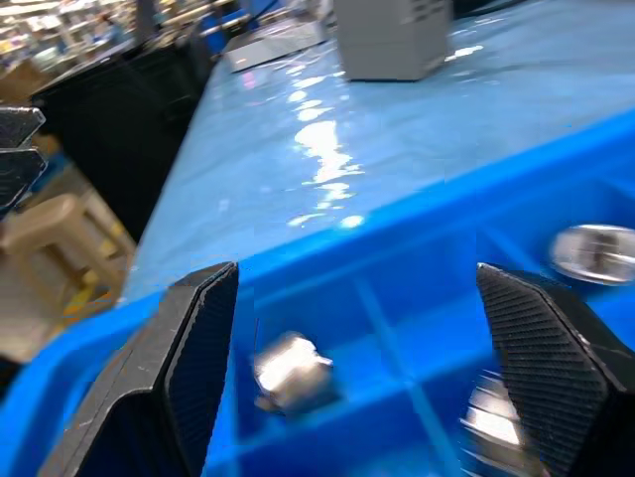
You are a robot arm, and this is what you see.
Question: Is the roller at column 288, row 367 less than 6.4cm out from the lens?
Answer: no

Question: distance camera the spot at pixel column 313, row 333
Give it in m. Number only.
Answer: 0.149

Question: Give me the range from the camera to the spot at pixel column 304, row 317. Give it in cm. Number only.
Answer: 14.6

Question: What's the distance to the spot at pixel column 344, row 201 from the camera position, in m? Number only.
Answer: 0.276

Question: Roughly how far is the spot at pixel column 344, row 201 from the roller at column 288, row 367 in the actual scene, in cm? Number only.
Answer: 16.4

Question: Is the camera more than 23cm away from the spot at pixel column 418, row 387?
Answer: no

